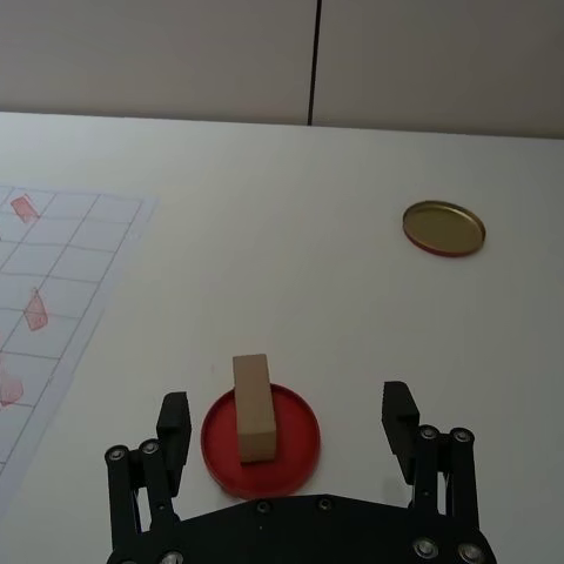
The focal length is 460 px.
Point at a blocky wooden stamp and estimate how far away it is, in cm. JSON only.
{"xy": [253, 405], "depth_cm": 22.7}
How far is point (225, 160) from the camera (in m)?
0.426
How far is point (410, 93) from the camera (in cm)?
44.8
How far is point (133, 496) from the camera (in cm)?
13.8
